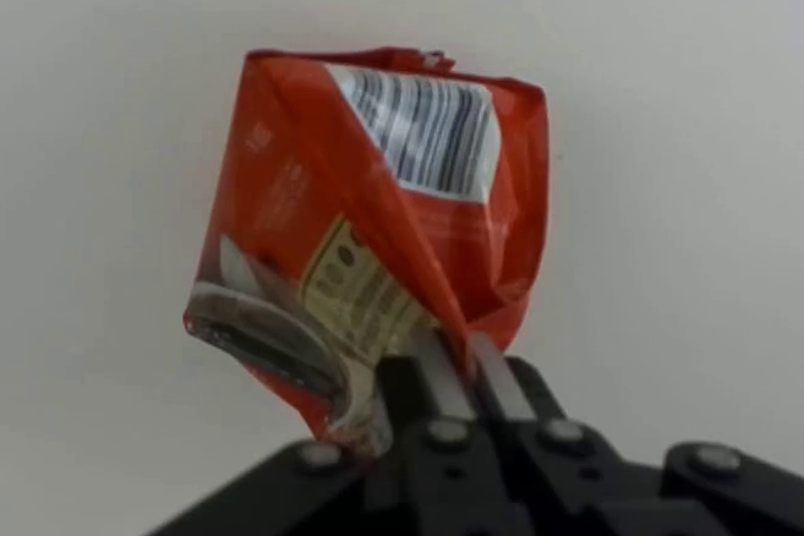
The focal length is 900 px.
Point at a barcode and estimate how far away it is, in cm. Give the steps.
Pixel: (430, 121)
Edges: (403, 186), (418, 75)
Size in the image = √((418 - 403)² + (186 - 75)²) = 112 px
Real size ≈ 2.1 cm
Distance = focal length · real size / size in the image = 900 · 2.1 / 112 = 16.9 cm
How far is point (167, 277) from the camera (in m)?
0.285
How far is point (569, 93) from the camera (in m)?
0.236
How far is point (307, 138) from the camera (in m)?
0.164
